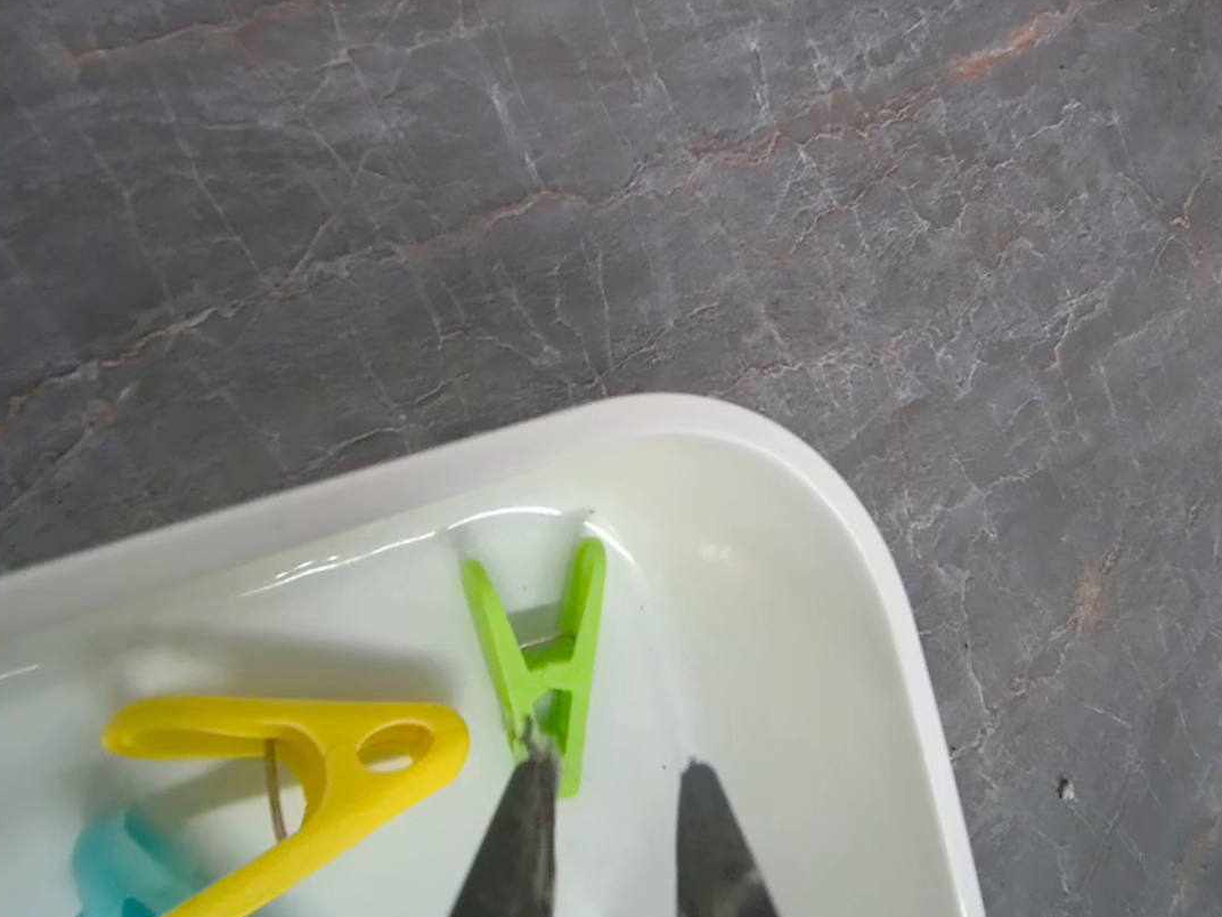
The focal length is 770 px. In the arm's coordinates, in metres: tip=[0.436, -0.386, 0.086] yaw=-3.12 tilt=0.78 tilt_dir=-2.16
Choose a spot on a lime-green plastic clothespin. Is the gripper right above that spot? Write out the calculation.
Lime-green plastic clothespin: at (538, 655)
Where the gripper would land: (451, 679)
Error right in the picture: about 0.017 m
Error up in the picture: about 0.004 m
Picture right, in the arm's axes = (cos(yaw), sin(yaw)) = (cos(-3.12), sin(-3.12)) = (-1.000, -0.022)
Picture up, in the arm's axes = (-sin(yaw), cos(yaw)) = (0.022, -1.000)
Move = error right * picture right + error up * picture up = 0.017 * (-1.000, -0.022) + 0.004 * (0.022, -1.000) = (-0.017, -0.004) m
Goal = tip + move = (0.436, -0.386) + (-0.017, -0.004) = (0.419, -0.390) m
Length of the move = sqrt((-0.017)^2 + (-0.004)^2) = 0.017 m
Lined up (within 0.02 m)? 0.017 < 0.02, so yes
